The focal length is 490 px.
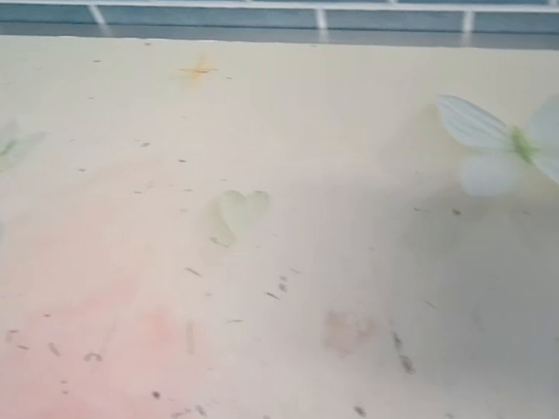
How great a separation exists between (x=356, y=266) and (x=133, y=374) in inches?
5.34

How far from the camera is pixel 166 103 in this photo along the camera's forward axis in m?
0.39

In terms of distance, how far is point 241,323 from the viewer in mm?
291

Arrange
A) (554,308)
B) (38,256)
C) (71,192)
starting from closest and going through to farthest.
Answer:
(554,308), (38,256), (71,192)

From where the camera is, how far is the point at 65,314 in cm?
31.6

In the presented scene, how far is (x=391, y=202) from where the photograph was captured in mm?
310

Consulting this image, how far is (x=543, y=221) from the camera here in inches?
11.18

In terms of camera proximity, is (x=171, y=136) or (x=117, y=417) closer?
(x=117, y=417)

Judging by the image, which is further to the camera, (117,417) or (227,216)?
(227,216)

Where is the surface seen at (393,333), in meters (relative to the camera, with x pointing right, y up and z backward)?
(0.064, -0.062, -0.270)

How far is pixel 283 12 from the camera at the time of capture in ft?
1.40

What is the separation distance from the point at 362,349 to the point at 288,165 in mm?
127

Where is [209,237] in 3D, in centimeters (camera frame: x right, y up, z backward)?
(-4.2, -1.6, -32.3)

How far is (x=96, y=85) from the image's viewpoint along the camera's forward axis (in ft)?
1.37

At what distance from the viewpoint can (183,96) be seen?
39.2cm

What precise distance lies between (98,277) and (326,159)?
161 millimetres

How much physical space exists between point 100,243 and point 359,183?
0.17 meters

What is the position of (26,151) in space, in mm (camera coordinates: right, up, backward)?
(-187, 43, -392)

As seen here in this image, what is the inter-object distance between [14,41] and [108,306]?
285 millimetres

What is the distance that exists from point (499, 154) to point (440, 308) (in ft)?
0.36

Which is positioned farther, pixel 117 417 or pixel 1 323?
pixel 1 323

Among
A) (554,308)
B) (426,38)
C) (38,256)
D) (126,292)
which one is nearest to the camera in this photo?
(554,308)

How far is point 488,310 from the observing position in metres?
0.27
